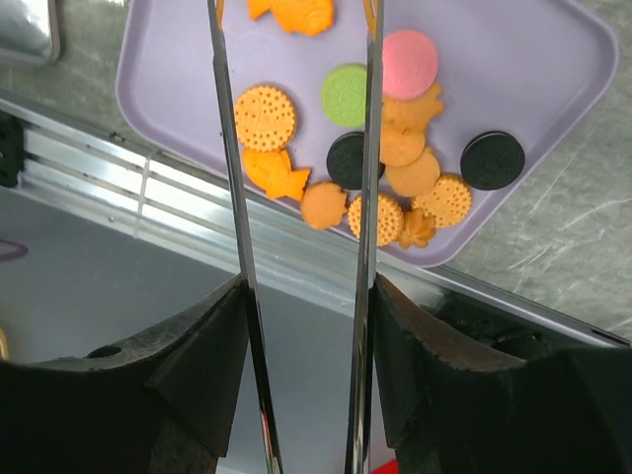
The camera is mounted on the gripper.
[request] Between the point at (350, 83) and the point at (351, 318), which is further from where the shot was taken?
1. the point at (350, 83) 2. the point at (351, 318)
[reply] 2
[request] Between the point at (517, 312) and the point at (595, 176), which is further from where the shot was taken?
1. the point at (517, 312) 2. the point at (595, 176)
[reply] 1
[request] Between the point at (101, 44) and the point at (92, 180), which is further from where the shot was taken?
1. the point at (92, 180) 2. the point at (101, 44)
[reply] 1
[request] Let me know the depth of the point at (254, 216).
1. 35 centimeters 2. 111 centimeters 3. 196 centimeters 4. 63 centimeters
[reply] 1
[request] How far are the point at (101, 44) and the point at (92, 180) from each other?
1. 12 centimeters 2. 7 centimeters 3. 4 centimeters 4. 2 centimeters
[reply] 1
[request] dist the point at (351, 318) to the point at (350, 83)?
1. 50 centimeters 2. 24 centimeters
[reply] 2
